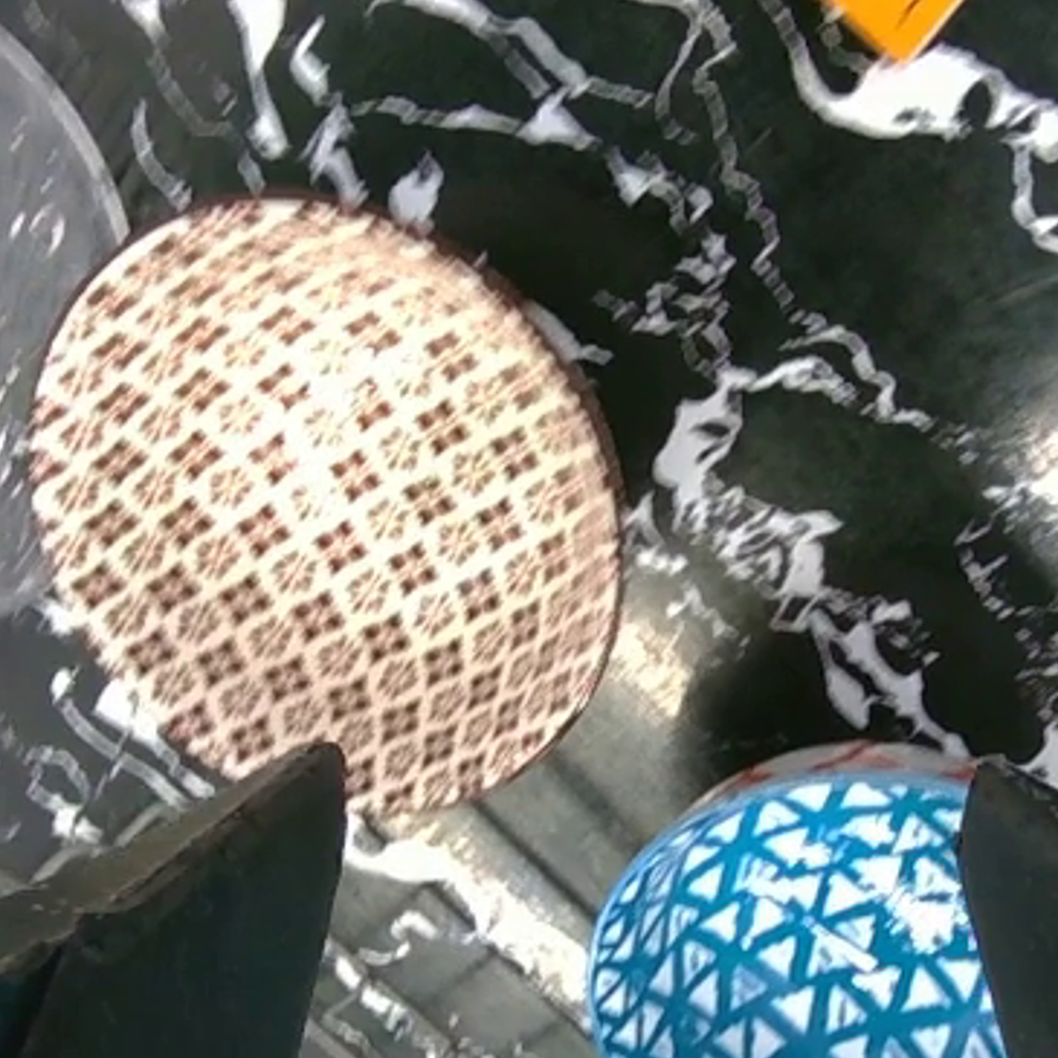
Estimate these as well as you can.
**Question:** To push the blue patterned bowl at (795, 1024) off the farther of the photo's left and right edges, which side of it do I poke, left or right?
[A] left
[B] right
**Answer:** [B]

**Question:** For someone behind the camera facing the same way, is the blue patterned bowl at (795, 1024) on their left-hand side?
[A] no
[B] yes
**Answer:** [A]

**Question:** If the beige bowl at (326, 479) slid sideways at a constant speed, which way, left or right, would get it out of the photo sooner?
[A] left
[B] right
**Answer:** [A]

